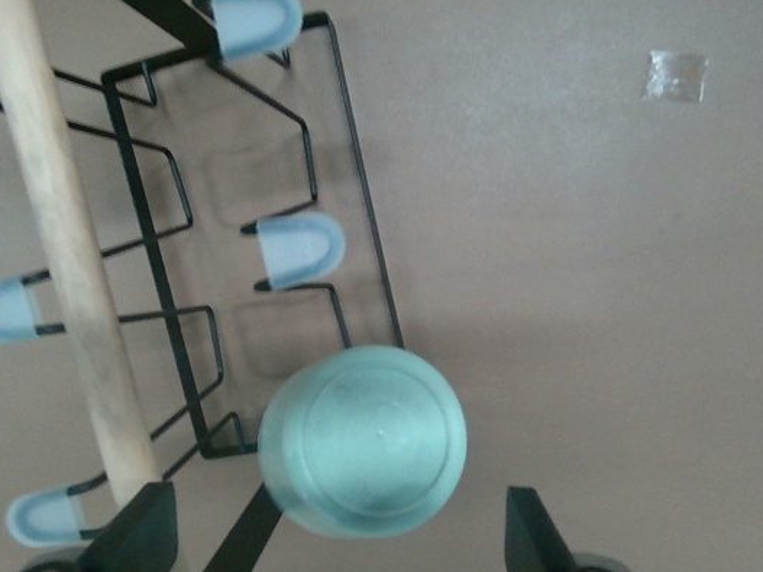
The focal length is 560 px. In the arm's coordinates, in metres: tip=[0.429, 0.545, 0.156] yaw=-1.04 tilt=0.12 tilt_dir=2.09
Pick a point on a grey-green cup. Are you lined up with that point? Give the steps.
Grey-green cup: pixel (361, 442)
Going straight down, the gripper lands at: (366, 446)
Error right in the image ~ -0.002 m
Error up in the image ~ 0.001 m
Image right, in the arm's axes = (cos(yaw), sin(yaw)) = (cos(-1.04), sin(-1.04)) = (0.506, -0.862)
Image up, in the arm's axes = (-sin(yaw), cos(yaw)) = (0.862, 0.506)
Move = error right * image right + error up * image up = -0.002 * (0.506, -0.862) + 0.001 * (0.862, 0.506) = (0.000, 0.002) m
New position = tip + move = (0.429, 0.545) + (0.000, 0.002) = (0.429, 0.547) m
Distance to move = sqrt(0.000**2 + 0.002**2) = 0.002 m
Lined up (within 0.02 m)? 0.002 < 0.02, so yes
